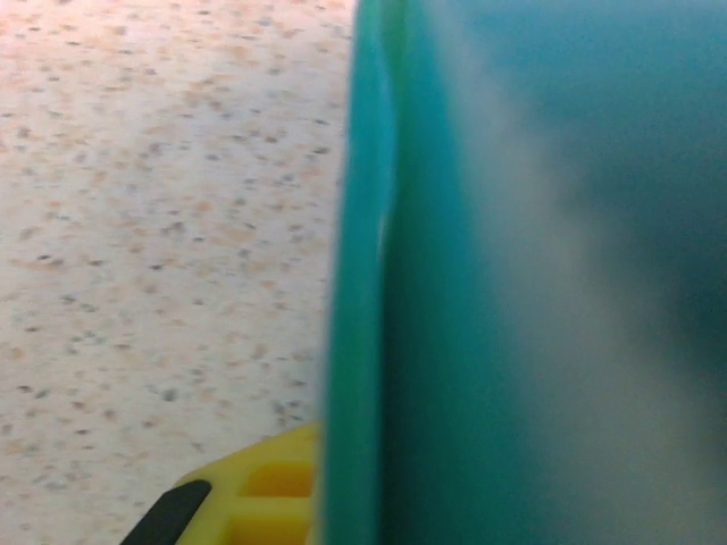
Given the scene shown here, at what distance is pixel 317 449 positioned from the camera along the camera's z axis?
0.243ft

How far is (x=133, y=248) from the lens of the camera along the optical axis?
4.66 inches

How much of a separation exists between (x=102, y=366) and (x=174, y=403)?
0.069 ft

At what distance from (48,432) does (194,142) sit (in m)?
0.08

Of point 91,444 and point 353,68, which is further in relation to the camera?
point 353,68

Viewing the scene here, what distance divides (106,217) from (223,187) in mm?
33

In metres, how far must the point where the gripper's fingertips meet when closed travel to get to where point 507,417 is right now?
0.04

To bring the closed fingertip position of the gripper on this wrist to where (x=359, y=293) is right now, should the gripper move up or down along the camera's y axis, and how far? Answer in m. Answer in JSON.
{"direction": "up", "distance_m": 0.029}

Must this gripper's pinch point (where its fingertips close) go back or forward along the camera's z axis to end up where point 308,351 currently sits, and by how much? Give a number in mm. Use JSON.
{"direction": "forward", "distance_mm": 21}

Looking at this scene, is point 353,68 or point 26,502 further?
point 353,68

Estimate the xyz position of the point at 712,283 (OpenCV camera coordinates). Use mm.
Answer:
(89, 3, 112)

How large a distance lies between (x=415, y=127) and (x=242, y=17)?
2.52 inches

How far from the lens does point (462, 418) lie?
109 mm

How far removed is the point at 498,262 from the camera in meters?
0.11

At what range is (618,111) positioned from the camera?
125mm

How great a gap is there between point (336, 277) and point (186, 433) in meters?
0.05

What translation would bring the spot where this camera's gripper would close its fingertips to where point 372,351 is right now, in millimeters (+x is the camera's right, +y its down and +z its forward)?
(1, -14, 19)

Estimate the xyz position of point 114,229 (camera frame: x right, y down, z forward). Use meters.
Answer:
(-0.068, -0.011, 0.119)

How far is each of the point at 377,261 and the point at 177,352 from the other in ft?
0.19

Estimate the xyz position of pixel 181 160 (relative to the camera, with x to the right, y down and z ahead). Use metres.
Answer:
(-0.051, -0.031, 0.124)

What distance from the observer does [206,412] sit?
0.11 meters

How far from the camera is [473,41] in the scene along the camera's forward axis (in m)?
0.13

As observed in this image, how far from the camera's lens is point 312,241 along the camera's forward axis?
0.12 metres

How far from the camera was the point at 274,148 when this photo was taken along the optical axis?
12.6 centimetres
